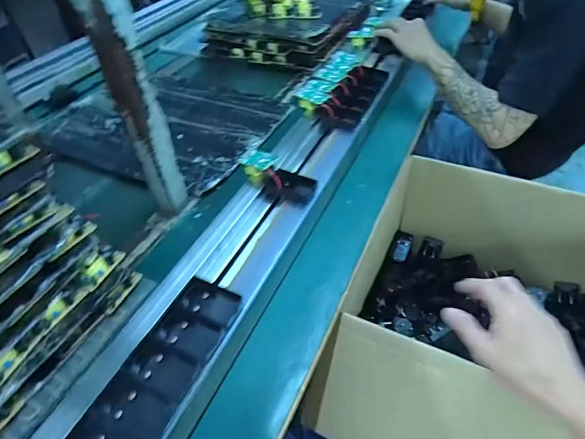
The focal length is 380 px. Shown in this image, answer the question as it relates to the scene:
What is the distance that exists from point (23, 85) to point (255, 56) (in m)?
0.525

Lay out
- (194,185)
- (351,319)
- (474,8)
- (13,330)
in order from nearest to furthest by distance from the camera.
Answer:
(13,330)
(351,319)
(194,185)
(474,8)

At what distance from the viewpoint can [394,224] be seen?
0.871m

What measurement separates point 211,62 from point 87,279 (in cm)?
75.1

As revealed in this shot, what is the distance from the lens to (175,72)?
0.994 meters

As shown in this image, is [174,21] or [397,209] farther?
[174,21]

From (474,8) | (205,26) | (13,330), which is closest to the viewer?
(13,330)

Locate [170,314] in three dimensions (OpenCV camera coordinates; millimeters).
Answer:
(-140, 108, 439)

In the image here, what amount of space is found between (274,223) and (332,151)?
18.8 centimetres

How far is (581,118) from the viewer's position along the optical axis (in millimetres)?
793

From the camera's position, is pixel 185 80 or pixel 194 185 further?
pixel 185 80

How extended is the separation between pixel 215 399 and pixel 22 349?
219 millimetres

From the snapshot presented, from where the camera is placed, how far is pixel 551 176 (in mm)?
1768

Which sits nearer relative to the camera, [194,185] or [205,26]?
[194,185]

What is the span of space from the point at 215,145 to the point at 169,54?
0.439 m

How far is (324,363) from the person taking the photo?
55.4cm

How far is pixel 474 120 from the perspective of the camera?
0.769m

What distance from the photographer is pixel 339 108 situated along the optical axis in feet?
2.357

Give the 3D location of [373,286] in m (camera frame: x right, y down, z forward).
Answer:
(0.177, 0.148, 0.846)

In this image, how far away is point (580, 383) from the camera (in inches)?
13.83

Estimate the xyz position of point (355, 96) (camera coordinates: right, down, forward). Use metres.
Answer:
(0.123, -0.238, 0.744)

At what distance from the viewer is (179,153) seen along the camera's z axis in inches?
30.19

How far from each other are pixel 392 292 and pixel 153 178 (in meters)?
0.547
